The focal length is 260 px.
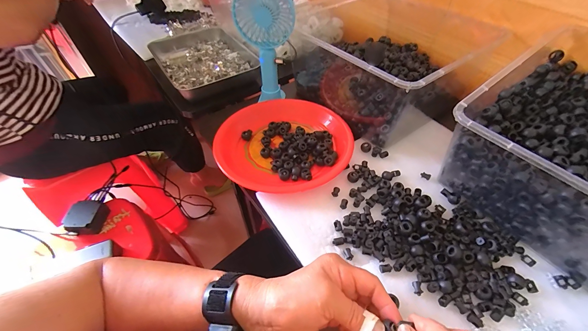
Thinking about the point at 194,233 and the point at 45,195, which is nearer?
the point at 45,195

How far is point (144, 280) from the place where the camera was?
0.971 feet

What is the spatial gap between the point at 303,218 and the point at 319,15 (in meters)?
0.532

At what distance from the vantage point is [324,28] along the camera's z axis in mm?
652

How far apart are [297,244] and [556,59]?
0.487m

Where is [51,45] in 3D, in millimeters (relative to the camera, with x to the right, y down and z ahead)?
(-915, -452, 965)

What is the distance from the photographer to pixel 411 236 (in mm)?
333

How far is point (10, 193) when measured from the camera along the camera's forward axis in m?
1.315

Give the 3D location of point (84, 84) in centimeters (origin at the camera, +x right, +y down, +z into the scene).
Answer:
(-82.0, -31.7, 100.0)

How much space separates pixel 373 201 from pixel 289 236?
13.2cm

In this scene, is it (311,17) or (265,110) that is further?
(311,17)

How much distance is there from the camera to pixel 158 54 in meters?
0.635

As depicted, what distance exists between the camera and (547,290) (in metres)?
0.300

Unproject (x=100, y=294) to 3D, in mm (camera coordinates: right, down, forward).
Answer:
(-221, 148, 293)

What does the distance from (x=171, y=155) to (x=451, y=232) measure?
91.2 centimetres

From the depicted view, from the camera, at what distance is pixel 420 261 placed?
31.4 centimetres

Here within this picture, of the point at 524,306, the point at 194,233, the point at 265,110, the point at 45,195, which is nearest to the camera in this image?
the point at 524,306

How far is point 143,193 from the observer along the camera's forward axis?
89.6 centimetres

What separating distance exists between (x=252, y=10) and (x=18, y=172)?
730 millimetres

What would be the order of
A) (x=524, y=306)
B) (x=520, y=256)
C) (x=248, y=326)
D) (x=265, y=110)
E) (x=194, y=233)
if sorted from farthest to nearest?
(x=194, y=233), (x=265, y=110), (x=520, y=256), (x=524, y=306), (x=248, y=326)

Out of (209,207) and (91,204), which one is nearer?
(91,204)

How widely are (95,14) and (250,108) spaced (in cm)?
60.9

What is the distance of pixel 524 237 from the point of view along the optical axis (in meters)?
0.332
